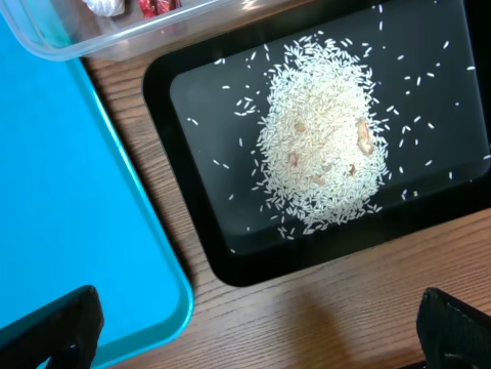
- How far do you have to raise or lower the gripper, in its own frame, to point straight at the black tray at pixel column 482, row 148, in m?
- 0.02 metres down.
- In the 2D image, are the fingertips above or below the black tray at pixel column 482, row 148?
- Below.
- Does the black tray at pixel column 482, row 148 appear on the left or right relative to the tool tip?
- Right.
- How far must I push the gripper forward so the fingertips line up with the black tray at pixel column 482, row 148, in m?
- 0.20 metres.
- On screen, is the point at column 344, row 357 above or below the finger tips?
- Below.
